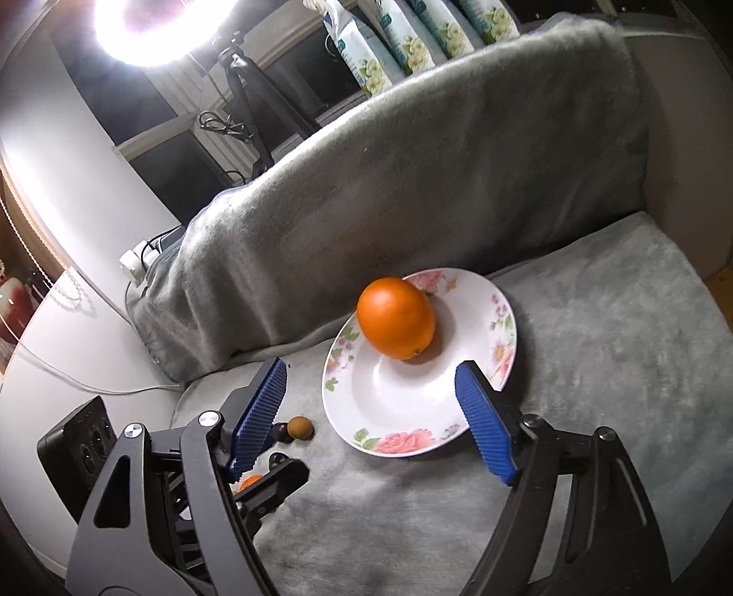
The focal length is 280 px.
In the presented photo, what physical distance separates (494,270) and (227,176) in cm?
102.9

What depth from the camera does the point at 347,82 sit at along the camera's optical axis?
0.779 metres

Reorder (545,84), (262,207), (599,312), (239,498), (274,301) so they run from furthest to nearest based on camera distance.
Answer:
(274,301) → (262,207) → (599,312) → (545,84) → (239,498)

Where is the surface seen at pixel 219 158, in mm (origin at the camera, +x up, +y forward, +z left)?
(499, 887, 572)

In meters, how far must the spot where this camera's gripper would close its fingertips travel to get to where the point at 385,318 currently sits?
0.099

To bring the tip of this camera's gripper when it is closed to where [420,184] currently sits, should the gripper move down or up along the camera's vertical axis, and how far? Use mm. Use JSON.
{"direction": "up", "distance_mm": 122}

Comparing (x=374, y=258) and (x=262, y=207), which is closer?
(x=262, y=207)

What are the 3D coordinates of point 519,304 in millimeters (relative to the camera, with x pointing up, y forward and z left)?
(-13, 225, -133)

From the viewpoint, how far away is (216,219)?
0.266 metres

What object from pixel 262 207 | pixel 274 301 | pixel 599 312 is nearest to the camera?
pixel 599 312

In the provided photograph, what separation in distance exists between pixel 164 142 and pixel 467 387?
108.7cm

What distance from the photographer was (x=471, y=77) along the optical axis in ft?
0.497

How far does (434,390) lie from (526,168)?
200 mm

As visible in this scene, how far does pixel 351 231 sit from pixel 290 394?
0.206 meters

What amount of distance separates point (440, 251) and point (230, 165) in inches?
39.05

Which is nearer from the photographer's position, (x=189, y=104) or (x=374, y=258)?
(x=374, y=258)

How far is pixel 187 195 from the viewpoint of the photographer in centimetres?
76.2

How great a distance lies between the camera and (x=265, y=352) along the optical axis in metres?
0.405

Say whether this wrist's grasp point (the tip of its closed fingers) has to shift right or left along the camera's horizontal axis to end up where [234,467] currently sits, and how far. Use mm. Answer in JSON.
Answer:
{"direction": "left", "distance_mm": 38}

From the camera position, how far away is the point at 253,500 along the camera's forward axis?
110 millimetres

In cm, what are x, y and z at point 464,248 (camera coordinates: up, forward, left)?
(3.8, 25.5, -9.0)

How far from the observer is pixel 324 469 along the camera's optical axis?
22.1 cm

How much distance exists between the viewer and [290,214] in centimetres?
24.5

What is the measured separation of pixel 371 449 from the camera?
182mm

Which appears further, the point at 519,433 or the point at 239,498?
the point at 239,498

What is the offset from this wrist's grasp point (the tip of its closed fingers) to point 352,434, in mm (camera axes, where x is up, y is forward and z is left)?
(-79, 74, 14)

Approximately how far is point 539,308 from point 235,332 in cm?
38.5
